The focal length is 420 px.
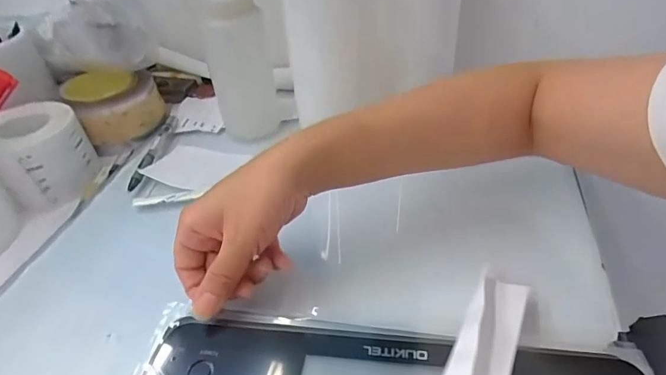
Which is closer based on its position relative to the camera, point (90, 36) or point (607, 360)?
point (607, 360)

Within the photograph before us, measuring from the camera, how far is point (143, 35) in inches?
19.90

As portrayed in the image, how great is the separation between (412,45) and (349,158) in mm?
220

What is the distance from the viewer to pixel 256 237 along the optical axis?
0.967 ft

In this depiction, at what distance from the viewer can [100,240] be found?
415 mm

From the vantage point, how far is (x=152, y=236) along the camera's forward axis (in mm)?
417

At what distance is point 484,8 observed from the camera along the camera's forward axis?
1.397ft

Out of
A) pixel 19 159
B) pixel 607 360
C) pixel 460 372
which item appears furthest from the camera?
pixel 19 159

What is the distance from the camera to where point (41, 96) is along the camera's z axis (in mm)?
562

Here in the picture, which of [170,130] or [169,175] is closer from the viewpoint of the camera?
[169,175]

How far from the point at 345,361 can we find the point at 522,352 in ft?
0.385

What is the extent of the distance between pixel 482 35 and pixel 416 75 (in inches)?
3.46

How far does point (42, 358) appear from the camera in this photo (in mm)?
342

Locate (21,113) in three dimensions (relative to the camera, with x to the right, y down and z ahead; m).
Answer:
(-0.319, -0.076, 0.466)

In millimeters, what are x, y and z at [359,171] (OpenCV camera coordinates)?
(22, -13, 340)

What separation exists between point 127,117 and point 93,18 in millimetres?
108

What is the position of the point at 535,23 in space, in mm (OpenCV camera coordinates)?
(232, -188, 469)

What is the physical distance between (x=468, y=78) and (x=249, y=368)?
0.873 ft

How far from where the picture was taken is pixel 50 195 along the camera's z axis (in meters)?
0.461

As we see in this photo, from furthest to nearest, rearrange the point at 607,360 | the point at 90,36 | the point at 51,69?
the point at 51,69 → the point at 90,36 → the point at 607,360

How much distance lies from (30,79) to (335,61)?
37.8 centimetres

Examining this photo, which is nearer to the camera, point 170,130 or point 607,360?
point 607,360

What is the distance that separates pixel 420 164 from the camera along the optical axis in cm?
35.5
